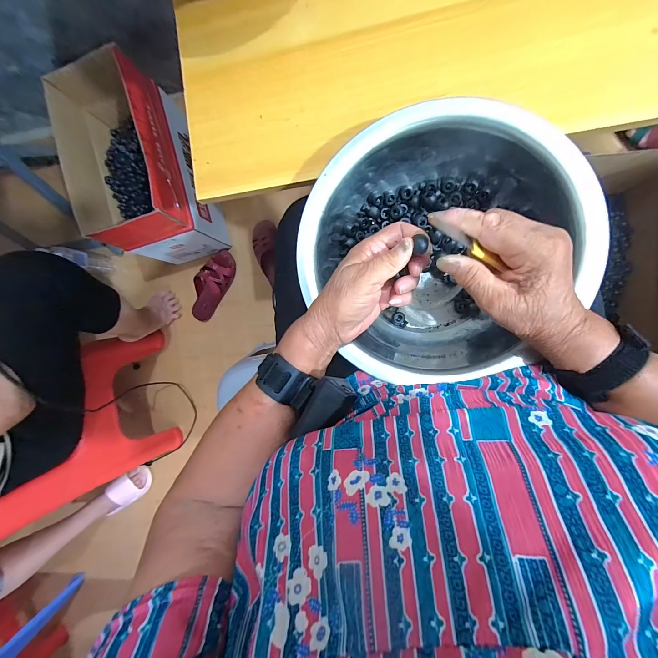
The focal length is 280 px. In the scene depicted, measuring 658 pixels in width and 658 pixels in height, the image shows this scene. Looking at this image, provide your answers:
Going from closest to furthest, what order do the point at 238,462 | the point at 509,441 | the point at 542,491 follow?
the point at 542,491 → the point at 509,441 → the point at 238,462

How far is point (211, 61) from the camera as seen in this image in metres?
0.361

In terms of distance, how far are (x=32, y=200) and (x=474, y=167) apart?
139.5 cm

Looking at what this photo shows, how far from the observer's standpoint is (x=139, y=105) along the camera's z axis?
620mm

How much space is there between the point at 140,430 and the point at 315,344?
43.04 inches

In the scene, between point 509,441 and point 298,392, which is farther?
point 298,392

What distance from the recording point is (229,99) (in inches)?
14.39

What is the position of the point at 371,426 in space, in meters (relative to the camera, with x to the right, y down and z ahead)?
(0.031, 0.072, 0.209)

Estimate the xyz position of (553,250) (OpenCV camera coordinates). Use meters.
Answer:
(0.159, -0.055, 0.199)

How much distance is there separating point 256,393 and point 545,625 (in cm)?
22.4

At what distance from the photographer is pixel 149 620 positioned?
164 mm

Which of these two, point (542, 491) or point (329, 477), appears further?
point (329, 477)

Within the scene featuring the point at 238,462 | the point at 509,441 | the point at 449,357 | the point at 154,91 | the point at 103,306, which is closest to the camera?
the point at 509,441

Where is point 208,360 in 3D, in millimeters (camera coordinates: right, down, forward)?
(-415, 109, 973)

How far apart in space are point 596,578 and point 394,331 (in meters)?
0.280

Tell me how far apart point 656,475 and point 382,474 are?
136mm

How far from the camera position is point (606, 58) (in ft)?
1.015

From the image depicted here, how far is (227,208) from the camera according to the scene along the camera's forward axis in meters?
0.855

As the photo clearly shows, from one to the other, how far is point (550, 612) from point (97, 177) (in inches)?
41.42

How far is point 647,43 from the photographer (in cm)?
29.3

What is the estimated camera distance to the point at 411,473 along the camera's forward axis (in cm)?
17.2

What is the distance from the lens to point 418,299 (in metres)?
0.382

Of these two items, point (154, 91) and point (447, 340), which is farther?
point (154, 91)
